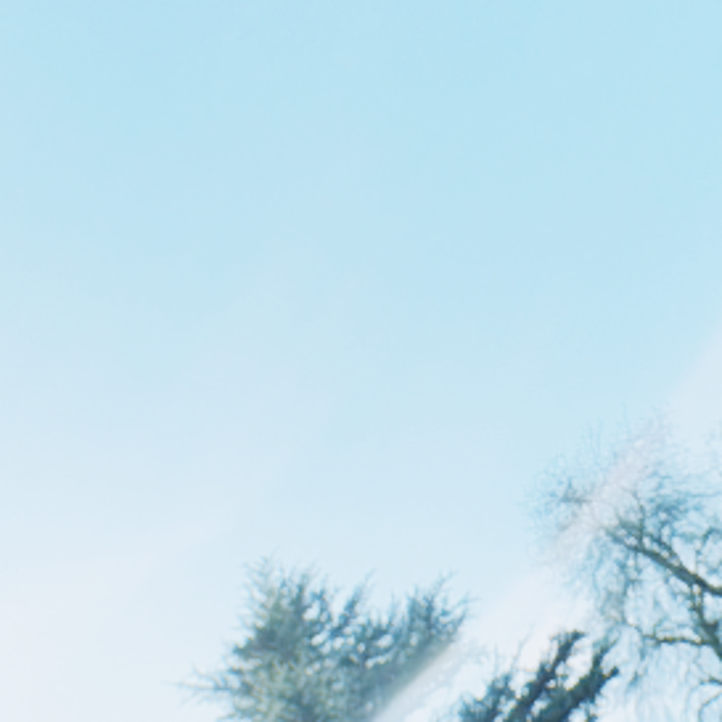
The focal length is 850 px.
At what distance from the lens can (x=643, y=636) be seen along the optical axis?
61792 millimetres

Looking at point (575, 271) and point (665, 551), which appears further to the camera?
point (575, 271)

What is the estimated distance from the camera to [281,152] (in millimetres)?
70328

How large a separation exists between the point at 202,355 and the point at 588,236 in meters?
32.3

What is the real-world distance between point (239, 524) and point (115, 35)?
123 feet

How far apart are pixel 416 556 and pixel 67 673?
2702cm

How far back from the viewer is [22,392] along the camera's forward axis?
70083 millimetres

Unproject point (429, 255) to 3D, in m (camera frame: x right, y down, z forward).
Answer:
(6.11, -8.44, 69.96)

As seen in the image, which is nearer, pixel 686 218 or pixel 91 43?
pixel 686 218

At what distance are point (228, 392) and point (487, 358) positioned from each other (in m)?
21.0

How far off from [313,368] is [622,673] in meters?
34.6

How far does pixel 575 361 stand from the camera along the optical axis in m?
67.0

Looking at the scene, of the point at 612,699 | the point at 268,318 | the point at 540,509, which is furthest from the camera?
the point at 268,318

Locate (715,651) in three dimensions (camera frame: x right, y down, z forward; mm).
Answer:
(27001, 22274, 59320)

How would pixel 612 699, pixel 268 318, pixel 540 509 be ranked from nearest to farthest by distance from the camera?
pixel 612 699 → pixel 540 509 → pixel 268 318

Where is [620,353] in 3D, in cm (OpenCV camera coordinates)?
(2118, -58, 6603)

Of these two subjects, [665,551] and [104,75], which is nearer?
[665,551]

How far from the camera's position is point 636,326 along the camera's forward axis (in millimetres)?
65440

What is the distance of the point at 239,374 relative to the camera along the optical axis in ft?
235

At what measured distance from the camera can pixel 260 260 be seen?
71.5 meters

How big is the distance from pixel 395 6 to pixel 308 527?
41.0 meters

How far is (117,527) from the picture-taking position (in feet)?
229

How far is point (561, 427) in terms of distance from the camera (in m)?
67.2
